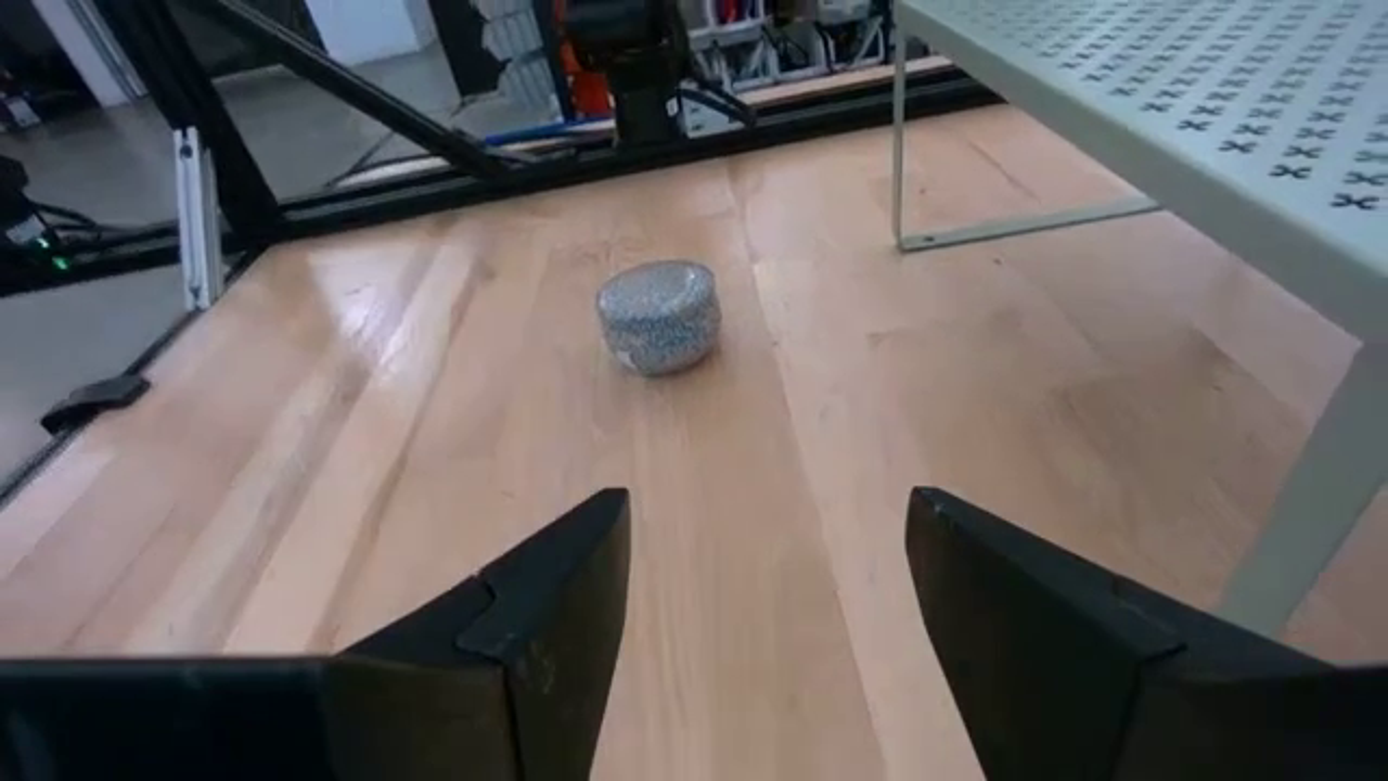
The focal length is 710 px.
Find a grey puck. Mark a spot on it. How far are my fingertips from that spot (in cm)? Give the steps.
Where the fingertips would meet: at (768, 519), depth: about 10.9 cm
Grey puck: at (658, 319), depth: about 33.4 cm
Ahead = object depth - fingertip depth = 33.4 - 10.9 = 22.5 cm
Right of the fingertips: about -3.0 cm
Down from the fingertips: about -5.5 cm
Distance = sqrt(ahead^2 + right^2 + down^2) = sqrt(22.5^2 + (-3.0)^2 + (-5.5)^2) = 23.4 cm
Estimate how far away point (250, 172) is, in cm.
58.5
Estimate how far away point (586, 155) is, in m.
0.602
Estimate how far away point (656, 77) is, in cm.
57.8
